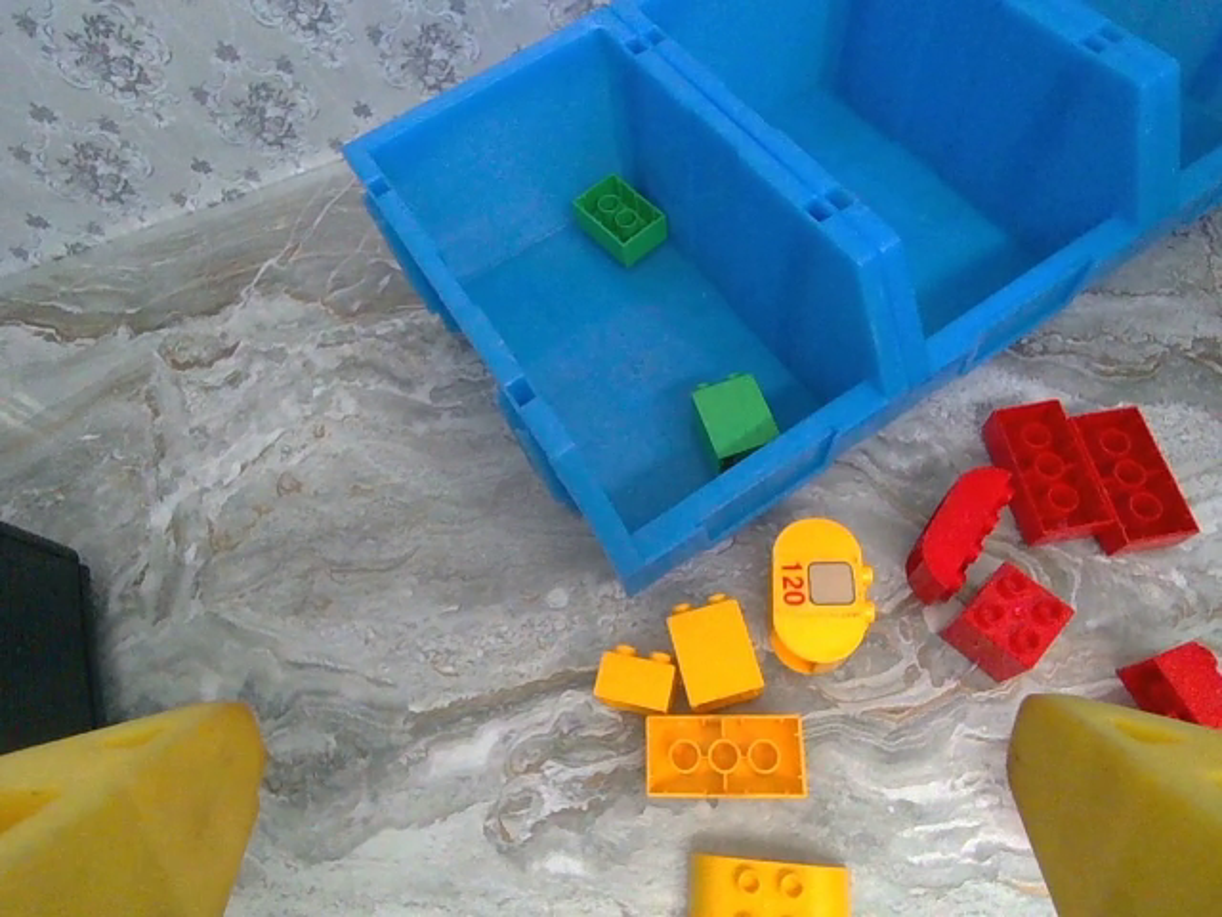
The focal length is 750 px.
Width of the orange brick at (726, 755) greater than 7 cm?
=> No.
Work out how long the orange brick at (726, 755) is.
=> 6.5 cm.
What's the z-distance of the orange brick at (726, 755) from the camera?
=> 31.1 cm.
